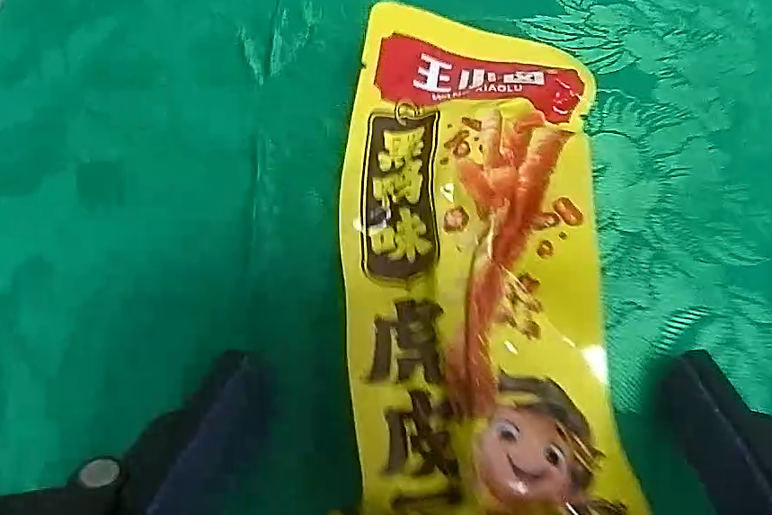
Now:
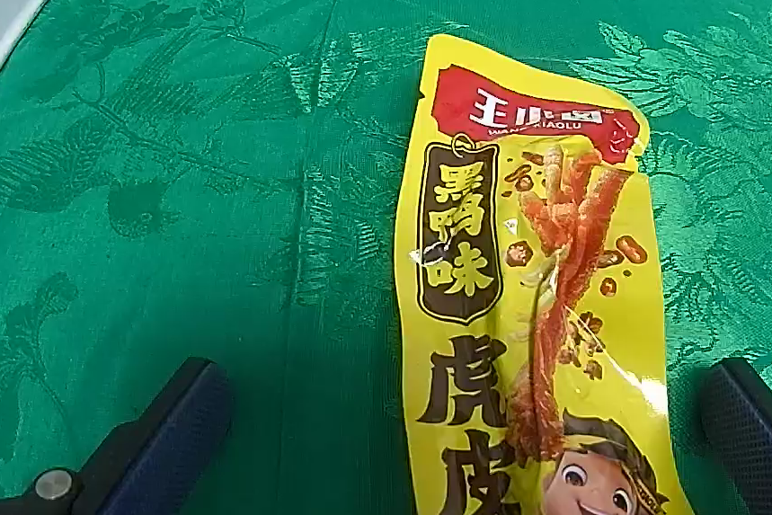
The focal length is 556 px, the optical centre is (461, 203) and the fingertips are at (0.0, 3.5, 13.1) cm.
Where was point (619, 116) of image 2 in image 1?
[563, 76]
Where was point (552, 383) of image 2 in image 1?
[487, 344]
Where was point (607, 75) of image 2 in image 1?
[556, 32]
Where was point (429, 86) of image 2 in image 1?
[371, 55]
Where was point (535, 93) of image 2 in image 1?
[479, 55]
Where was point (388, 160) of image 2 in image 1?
[335, 129]
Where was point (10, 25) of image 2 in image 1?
out of view
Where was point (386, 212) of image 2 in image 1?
[331, 181]
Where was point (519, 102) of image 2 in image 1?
[463, 65]
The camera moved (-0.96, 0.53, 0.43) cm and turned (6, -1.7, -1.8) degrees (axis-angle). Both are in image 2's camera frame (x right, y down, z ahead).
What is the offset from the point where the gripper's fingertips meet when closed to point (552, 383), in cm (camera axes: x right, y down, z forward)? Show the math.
In image 1: (487, 344)
Lens distortion: small
With the camera's turn undone = (487, 344) rotated by (-6, 1.7, 1.8) degrees = (499, 409)
Shift in x = 499 - 552 = -53 px
Pixels from centre = 499 - 461 = 38 px
Depth = (focal length × move right - pixels from centre × move ahead) / shift = (556 × (-0.96) - 38 × 0.43) / (-53) = (-533.76 - 16.34) / (-53) = -550.1 / (-53) = 10.4 cm
Right of the camera ≈ 1.8 cm
Down from the camera ≈ 3.5 cm
Offset = (right, down, depth) - fingertips = (1.8, 3.5, 10.4) - (0.0, 3.5, 13.1) = (1.8, 0.0, -2.7) cm
Would closing now pinch that exact spot? maybe
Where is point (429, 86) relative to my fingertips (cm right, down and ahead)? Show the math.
In image 1: (371, 55)
Lens distortion: small
With the camera's turn undone = (371, 55) rotated by (-6, 1.7, 1.8) degrees = (393, 114)
Shift in x = 393 - 429 = -36 px
Pixels from centre = 393 - 461 = -68 px
Depth = (focal length × move right - pixels from centre × move ahead) / shift = (556 × (-0.96) - (-68) × 0.43) / (-36) = (-533.76 - (-29.24)) / (-36) = -504.52 / (-36) = 14.0 cm
Right of the camera = (x - centre x) × depth / focal length = (429 - 461) × 14.0 / 556 = -0.8 cm
Down from the camera = (y - centre y) × depth / focal length = (86 - 203) × 14.0 / 556 = -2.9 cm
Offset = (right, down, depth) - fingertips = (-0.8, -2.9, 14.0) - (0.0, 3.5, 13.1) = (-0.8, -6.4, 0.9) cm
Would closing now pinch that exact spot? no
